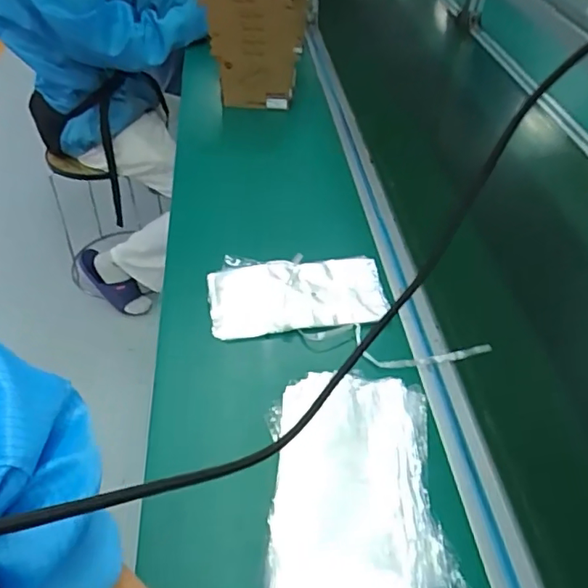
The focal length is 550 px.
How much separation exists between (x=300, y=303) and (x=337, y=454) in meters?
0.219

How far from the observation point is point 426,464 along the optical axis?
1.807ft

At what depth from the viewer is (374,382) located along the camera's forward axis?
61.1cm

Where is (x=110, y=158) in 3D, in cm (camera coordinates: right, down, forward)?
(-48.6, -35.9, 145.5)

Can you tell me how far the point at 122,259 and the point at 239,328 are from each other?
111.2cm

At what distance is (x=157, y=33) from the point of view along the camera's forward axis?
122.9 cm

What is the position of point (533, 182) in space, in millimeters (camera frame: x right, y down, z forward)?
(777, -362, 1782)

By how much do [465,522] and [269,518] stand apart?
7.26 inches

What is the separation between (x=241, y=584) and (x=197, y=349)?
27.3cm

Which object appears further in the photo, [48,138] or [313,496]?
[48,138]

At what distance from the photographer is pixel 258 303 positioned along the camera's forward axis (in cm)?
68.9

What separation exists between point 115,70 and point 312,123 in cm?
49.4

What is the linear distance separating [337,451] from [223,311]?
0.236m

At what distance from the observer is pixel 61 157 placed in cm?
151.7

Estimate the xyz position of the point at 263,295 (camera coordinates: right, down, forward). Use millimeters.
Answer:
(-39, 1, 697)

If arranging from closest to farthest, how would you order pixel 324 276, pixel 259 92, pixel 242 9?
pixel 324 276, pixel 242 9, pixel 259 92

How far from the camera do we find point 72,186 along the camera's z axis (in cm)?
163.7

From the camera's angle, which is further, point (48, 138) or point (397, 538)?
point (48, 138)

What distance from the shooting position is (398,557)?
46.7 cm

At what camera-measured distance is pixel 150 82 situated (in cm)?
156.8

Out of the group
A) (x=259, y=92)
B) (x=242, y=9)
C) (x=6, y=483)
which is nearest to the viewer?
(x=6, y=483)

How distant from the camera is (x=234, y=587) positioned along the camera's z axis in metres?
0.457

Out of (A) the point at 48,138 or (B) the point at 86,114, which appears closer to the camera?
(B) the point at 86,114
